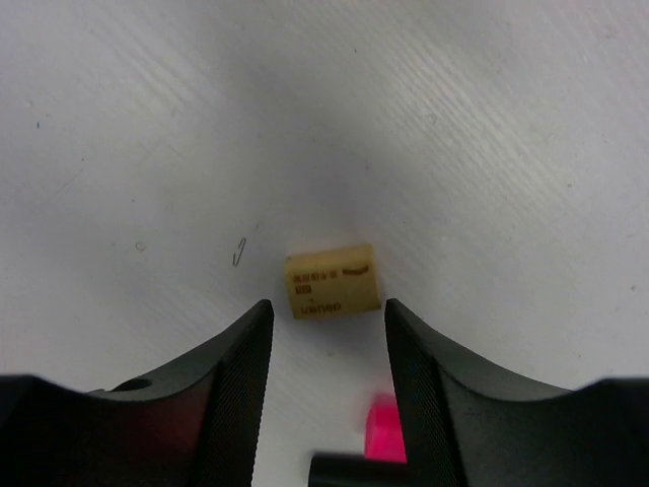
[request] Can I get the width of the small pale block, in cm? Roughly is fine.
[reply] 3 cm
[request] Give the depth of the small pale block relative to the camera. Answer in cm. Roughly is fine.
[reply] 14 cm
